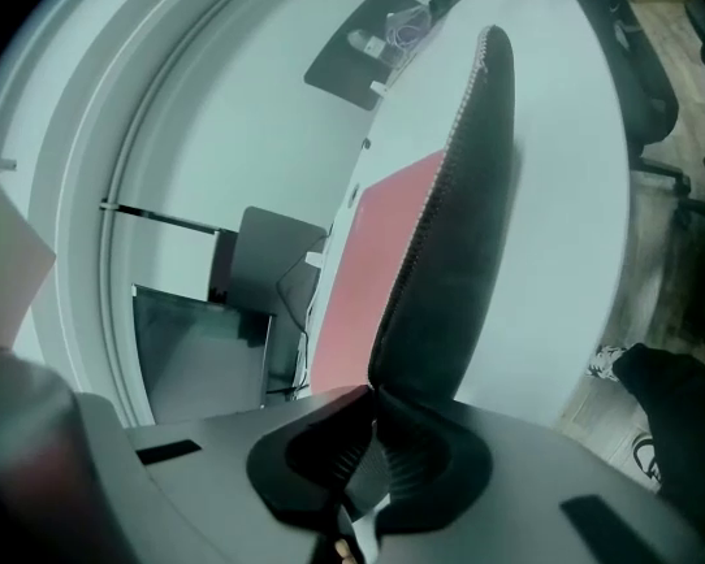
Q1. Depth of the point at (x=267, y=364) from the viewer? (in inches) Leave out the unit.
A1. 19.1

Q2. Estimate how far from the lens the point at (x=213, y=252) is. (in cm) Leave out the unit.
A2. 75.4

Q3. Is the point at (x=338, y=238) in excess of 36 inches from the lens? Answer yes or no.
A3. no

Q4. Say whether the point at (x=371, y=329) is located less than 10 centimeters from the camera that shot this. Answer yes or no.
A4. no

